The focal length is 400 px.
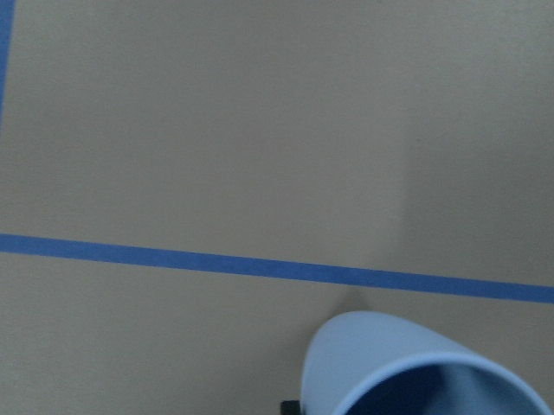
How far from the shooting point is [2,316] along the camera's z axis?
0.222 m

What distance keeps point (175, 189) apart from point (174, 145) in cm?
2.5

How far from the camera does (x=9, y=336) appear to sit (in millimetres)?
223

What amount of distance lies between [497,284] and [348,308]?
89 millimetres

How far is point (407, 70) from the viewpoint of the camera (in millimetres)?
229

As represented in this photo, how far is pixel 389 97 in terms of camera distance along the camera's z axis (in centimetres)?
22.9

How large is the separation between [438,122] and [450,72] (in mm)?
29

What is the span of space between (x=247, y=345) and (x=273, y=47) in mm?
169

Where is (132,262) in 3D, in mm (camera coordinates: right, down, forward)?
(-81, 29, 225)

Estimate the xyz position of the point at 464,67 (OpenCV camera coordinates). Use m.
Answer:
(0.107, -0.082, 0.230)

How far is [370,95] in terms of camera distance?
0.749ft

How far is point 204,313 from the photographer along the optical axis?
0.227 metres

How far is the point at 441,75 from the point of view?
0.230 metres

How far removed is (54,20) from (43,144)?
0.225 feet

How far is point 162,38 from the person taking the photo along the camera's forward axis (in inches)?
8.76

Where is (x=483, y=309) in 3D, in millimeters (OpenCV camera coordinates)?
(120, 58, 235)

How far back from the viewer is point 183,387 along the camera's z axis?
0.748ft

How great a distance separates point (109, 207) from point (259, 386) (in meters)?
0.132
